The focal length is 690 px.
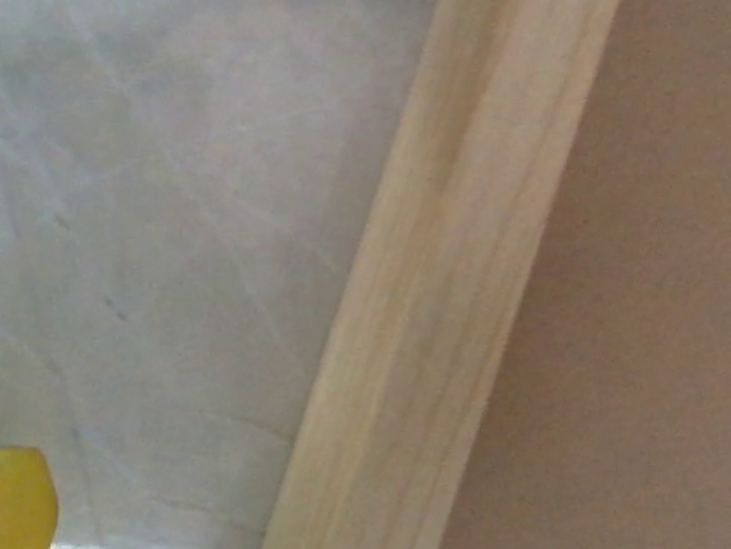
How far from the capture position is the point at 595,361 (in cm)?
15.5

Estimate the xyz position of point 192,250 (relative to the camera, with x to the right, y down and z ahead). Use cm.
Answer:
(-2.8, -0.4, 11.1)

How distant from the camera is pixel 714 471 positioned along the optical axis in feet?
0.578

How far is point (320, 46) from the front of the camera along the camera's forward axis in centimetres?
11.0

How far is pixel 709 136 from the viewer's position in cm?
14.2

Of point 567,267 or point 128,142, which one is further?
point 567,267

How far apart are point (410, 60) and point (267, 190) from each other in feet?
0.110

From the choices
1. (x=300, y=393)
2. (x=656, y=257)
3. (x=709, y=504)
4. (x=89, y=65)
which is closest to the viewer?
(x=89, y=65)

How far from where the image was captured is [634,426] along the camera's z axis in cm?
16.4

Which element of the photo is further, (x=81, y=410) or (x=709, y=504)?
(x=709, y=504)

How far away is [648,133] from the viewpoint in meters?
0.136

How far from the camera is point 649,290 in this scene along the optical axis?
15.2cm

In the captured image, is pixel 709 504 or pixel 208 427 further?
pixel 709 504

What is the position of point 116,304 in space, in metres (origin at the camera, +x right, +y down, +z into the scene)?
(-0.039, 0.004, 0.108)

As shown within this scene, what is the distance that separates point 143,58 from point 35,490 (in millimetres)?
62

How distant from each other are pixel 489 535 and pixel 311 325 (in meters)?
0.073

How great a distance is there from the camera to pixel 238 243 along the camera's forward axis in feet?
0.370

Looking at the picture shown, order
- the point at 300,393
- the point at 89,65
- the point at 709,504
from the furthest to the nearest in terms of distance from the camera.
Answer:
the point at 709,504 > the point at 300,393 > the point at 89,65

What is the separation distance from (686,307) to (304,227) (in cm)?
9.7

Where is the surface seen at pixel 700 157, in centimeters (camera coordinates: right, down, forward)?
(7.2, -2.5, 14.2)

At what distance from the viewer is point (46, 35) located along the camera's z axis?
0.097 metres

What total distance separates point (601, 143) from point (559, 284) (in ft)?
0.097
